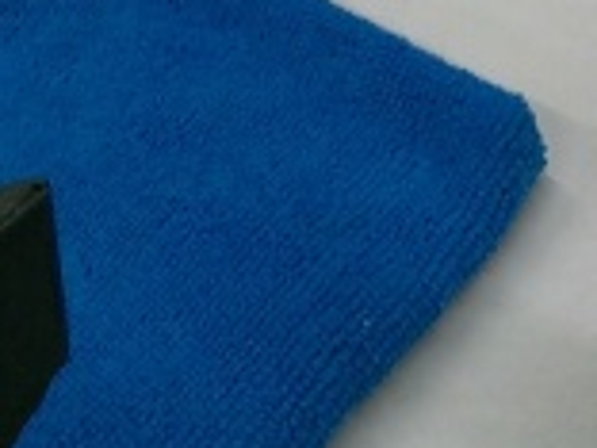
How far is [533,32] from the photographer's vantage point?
183mm

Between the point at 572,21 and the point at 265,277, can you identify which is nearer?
the point at 265,277

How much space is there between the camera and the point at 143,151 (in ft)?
0.595

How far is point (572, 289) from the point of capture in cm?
14.8

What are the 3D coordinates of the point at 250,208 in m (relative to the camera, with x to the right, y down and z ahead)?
(-0.009, -0.003, 0.165)

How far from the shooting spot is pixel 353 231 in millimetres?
155

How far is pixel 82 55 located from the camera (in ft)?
0.658

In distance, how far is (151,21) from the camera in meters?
0.198

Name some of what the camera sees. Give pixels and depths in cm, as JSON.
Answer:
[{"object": "cloth", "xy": [132, 269], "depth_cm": 16.7}]

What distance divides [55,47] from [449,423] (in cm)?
13.0

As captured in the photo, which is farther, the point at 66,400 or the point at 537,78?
the point at 537,78

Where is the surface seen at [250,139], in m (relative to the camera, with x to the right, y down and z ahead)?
(-0.010, -0.018, 0.174)

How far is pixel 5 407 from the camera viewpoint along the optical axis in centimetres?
8.3

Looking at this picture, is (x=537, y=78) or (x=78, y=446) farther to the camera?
(x=537, y=78)

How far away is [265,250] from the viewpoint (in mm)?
159

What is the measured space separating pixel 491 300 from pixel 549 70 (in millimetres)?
57

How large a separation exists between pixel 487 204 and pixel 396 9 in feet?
0.233

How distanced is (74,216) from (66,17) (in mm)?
58
